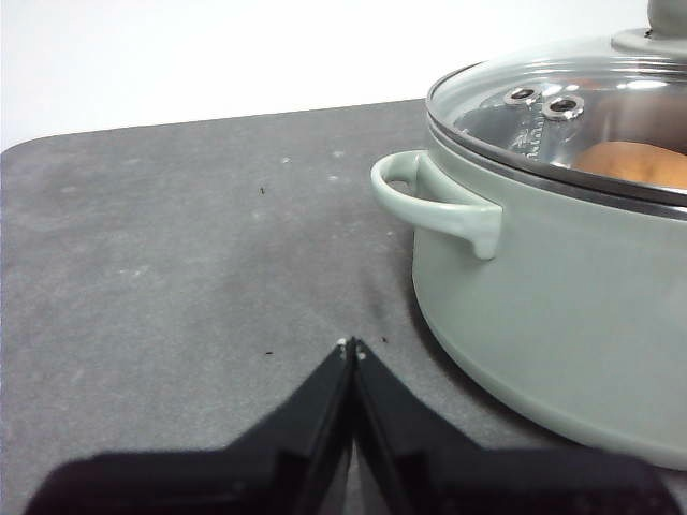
Prompt: What's the distance from my viewpoint to point (x=611, y=324)? (in centimetres)
Response: approx. 17.8 centimetres

Prompt: I want to know how far the potato located at (x=636, y=163) is from the camera. (in centimetres)
Response: approx. 27.2 centimetres

Prompt: Camera-to-point (x=48, y=362) range? (in centimetres)
Response: approx. 30.2 centimetres

